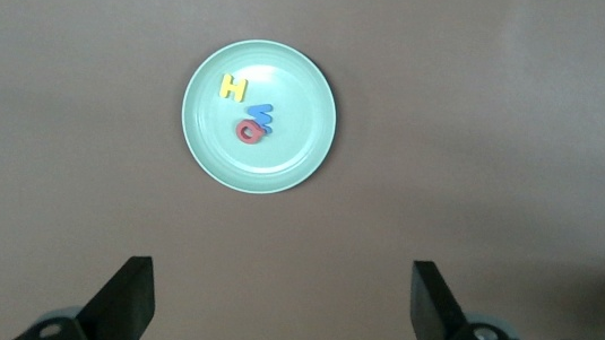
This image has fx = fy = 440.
Input: In the wrist camera image, what side-to-side and up-down translation aligns the tool tip with the mint green plate seen at 283,78? Report lengths in cm. Answer in a sentence.
Output: Relative to where the gripper currently aims, the mint green plate seen at 283,78 lies 2.7 centimetres left and 7.6 centimetres up.
Input: how far do the fingers have to go forward to get to the mint green plate seen at 283,78
Report lengths in cm. Answer in a sentence.
Output: The gripper's remaining advance to be level with the mint green plate seen at 283,78 is 42.3 centimetres.
